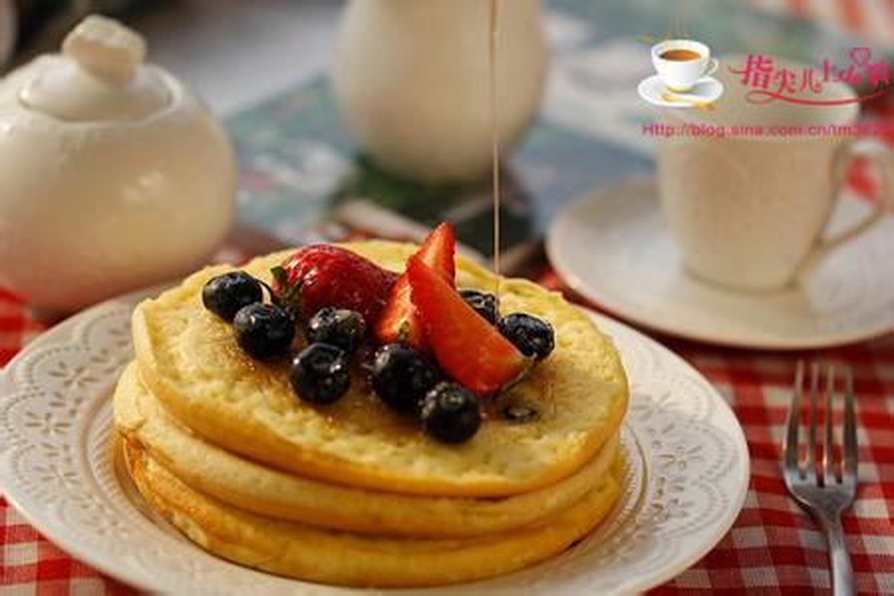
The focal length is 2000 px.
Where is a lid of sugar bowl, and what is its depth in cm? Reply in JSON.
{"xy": [94, 78], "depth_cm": 61.2}
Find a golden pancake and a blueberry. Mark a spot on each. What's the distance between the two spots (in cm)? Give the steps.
Golden pancake: pixel (328, 495), depth ≈ 48.2 cm
Blueberry: pixel (402, 376), depth ≈ 49.5 cm
Gap in the image plane ≈ 3.3 cm
Depth gap = 49.5 - 48.2 = 1.3 cm
Total distance = √(gap in the image plane² + depth gap²) = √(3.3² + 1.3²) = 3.5 cm
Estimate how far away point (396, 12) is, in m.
0.715
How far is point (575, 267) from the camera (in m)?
0.670
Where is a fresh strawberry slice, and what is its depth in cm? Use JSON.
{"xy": [461, 334], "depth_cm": 50.6}
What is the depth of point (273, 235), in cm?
69.7
